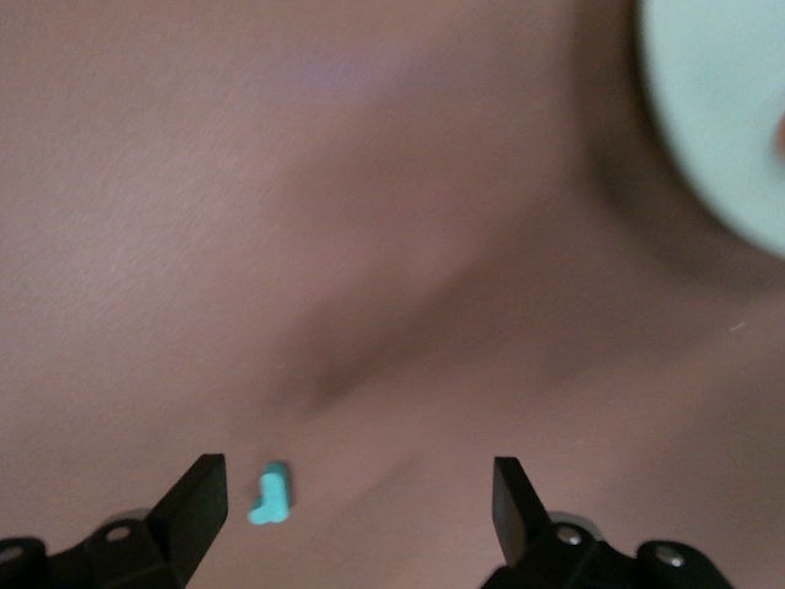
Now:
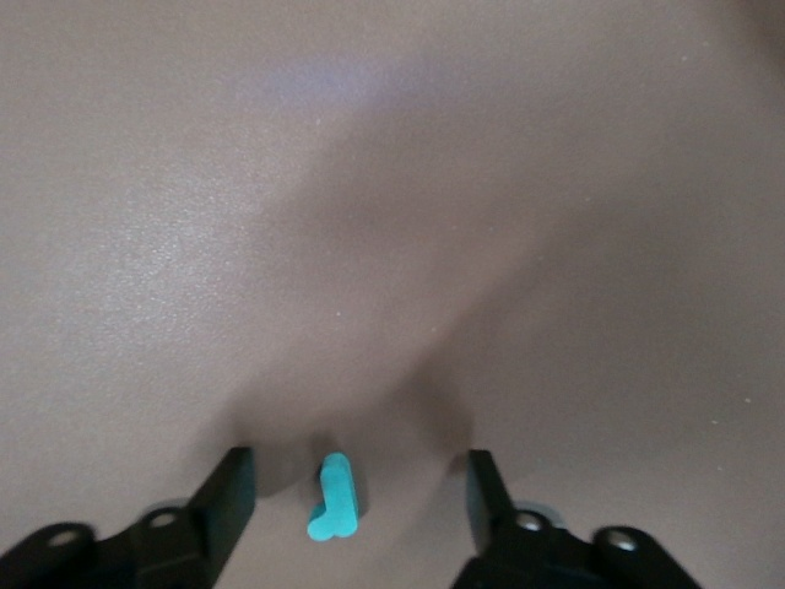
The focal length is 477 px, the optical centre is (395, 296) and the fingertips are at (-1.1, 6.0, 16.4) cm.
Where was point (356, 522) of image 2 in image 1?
[288, 511]
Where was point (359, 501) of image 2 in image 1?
[292, 495]
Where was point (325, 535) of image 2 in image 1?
[262, 521]
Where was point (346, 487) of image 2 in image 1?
[280, 488]
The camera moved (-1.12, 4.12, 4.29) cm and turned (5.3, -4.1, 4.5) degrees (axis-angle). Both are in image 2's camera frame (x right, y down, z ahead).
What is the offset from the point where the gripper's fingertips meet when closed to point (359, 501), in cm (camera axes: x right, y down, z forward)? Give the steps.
Same point in image 1: (292, 495)
Lens distortion: small
With the camera's turn undone = (292, 495) rotated by (-5.3, 4.1, -4.5) degrees = (342, 553)
Parallax in y = 553 - 501 = 52 px
Pixels from centre = 553 - 296 = 257 px
Depth = (focal length * move down - pixels from centre * move ahead) / parallax = (477 * 4.12 - 257 * 4.29) / 52 = (1965.24 - 1102.53) / 52 = 862.71 / 52 = 16.6 cm
Right of the camera = (x - centre x) * depth / focal length = (359 - 395) * 16.6 / 477 = -1.3 cm
Down from the camera = (y - centre y) * depth / focal length = (501 - 296) * 16.6 / 477 = 7.1 cm
Offset = (right, down, depth) - fingertips = (-1.3, 7.1, 16.6) - (-1.1, 6.0, 16.4) = (-0.2, 1.1, 0.2) cm
Between the fingers? maybe
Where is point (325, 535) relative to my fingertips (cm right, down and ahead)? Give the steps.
Same point in image 1: (262, 521)
Lens distortion: small
With the camera's turn undone = (262, 521) rotated by (-5.3, 4.1, -4.5) degrees = (313, 582)
Parallax in y = 582 - 535 = 47 px
Pixels from centre = 582 - 296 = 286 px
Depth = (focal length * move down - pixels from centre * move ahead) / parallax = (477 * 4.12 - 286 * 4.29) / 47 = (1965.24 - 1226.94) / 47 = 738.3 / 47 = 15.7 cm
Right of the camera = (x - centre x) * depth / focal length = (325 - 395) * 15.7 / 477 = -2.3 cm
Down from the camera = (y - centre y) * depth / focal length = (535 - 296) * 15.7 / 477 = 7.9 cm
Offset = (right, down, depth) - fingertips = (-2.3, 7.9, 15.7) - (-1.1, 6.0, 16.4) = (-1.2, 1.9, -0.7) cm
Between the fingers? no
